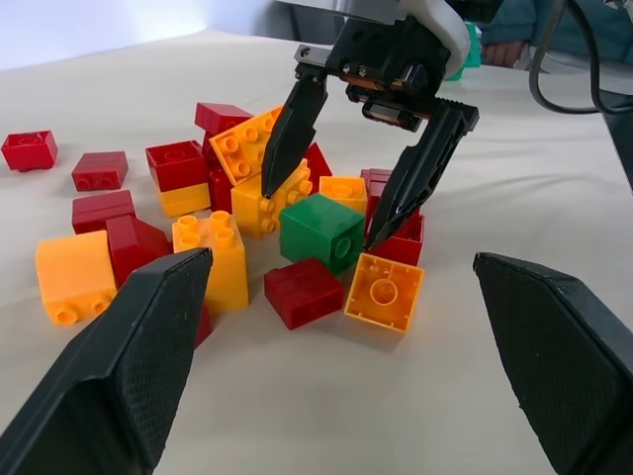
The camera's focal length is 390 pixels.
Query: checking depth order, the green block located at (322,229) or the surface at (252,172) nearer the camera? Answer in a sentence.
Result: When the green block located at (322,229) and the surface at (252,172) are compared by distance to the camera, the closer is the green block located at (322,229).
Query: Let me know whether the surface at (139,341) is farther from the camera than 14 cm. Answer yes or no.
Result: No.
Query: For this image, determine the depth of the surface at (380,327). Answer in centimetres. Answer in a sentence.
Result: In this image, the depth of the surface at (380,327) is roughly 20 cm.
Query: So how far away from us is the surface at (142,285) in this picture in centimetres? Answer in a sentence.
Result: The range from the camera to the surface at (142,285) is 7 cm.
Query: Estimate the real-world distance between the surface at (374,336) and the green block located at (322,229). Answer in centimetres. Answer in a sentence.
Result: In the real scene, the surface at (374,336) and the green block located at (322,229) are separated by 6 cm, point to point.
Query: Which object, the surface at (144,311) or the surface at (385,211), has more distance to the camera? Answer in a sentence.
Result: Of the surface at (144,311) and the surface at (385,211), the camera is farther from the surface at (385,211).
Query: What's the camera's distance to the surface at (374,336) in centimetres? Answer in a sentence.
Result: The camera sees the surface at (374,336) at a depth of 19 cm.
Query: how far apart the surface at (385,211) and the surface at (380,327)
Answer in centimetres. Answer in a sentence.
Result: The 3D distance between the surface at (385,211) and the surface at (380,327) comes to 6 cm.
